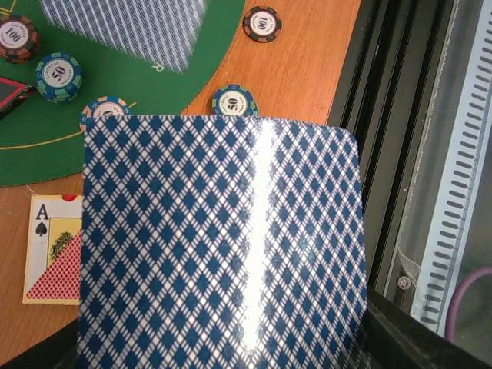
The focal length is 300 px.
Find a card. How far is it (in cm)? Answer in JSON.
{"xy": [55, 218], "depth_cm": 25.6}
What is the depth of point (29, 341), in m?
0.263
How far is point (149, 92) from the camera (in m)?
0.293
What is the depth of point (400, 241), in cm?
30.0
